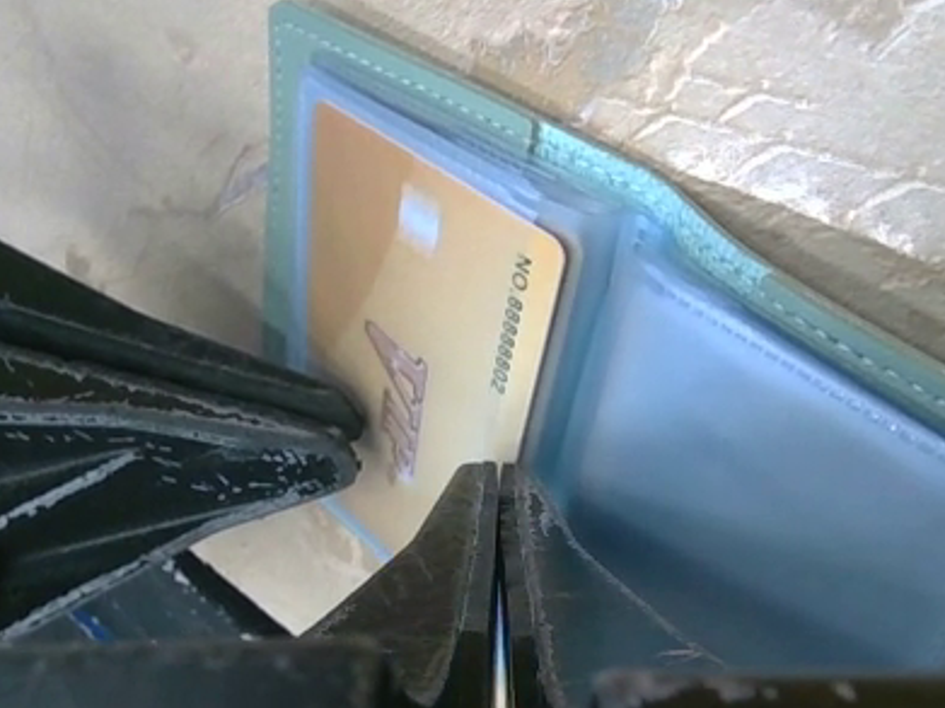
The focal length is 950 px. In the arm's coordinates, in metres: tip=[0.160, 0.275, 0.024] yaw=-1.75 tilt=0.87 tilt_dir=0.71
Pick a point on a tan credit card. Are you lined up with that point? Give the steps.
Tan credit card: at (433, 286)
Where the gripper would land if it went straight down: (559, 459)
Error right in the picture ~ -0.020 m
Error up in the picture ~ 0.028 m
Picture right, in the arm's axes = (cos(yaw), sin(yaw)) = (cos(-1.75), sin(-1.75)) = (-0.178, -0.984)
Picture up, in the arm's axes = (-sin(yaw), cos(yaw)) = (0.984, -0.178)
Move = error right * picture right + error up * picture up = -0.020 * (-0.178, -0.984) + 0.028 * (0.984, -0.178) = (0.031, 0.015) m
New position = tip + move = (0.160, 0.275) + (0.031, 0.015) = (0.191, 0.290) m
Length of the move = sqrt(0.031**2 + 0.015**2) = 0.034 m
Lined up (within 0.02 m)? 0.034 >= 0.02, so no
